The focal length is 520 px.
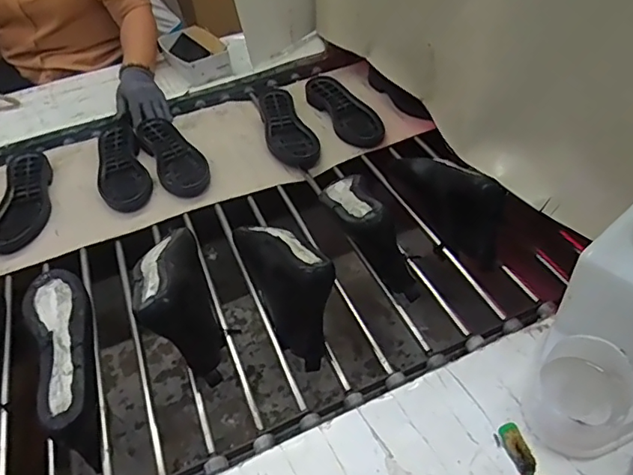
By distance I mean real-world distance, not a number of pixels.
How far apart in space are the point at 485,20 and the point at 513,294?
39.3 cm

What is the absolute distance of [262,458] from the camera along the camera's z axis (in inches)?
21.47

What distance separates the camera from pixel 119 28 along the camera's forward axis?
1287mm

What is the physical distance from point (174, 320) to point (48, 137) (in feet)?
2.237

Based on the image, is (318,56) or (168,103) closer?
(168,103)

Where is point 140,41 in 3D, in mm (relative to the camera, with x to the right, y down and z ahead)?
(-413, -460, 1218)

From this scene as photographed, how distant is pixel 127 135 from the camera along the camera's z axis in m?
1.037

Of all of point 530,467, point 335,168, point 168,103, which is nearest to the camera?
point 530,467

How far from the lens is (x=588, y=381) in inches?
21.12

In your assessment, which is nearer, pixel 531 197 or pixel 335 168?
pixel 531 197

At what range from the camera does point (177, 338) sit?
0.637m

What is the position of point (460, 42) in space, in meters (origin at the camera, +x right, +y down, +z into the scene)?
(0.232, -0.315, 0.837)

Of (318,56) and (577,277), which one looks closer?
(577,277)

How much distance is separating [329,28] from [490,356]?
2.860 ft

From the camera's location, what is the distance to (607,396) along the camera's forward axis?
52.6 centimetres

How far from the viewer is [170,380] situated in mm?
845

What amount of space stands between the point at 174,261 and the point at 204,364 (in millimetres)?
146

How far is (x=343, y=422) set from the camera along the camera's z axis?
0.564m

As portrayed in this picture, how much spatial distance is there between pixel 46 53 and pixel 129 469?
103.2 centimetres

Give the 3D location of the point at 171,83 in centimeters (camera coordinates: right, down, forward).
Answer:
(-32.9, -35.1, 118.3)

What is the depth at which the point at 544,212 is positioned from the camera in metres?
0.680

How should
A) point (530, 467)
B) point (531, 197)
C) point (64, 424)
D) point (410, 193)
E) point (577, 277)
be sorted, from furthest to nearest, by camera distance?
point (410, 193) → point (531, 197) → point (64, 424) → point (577, 277) → point (530, 467)

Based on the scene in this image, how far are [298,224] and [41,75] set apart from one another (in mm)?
873
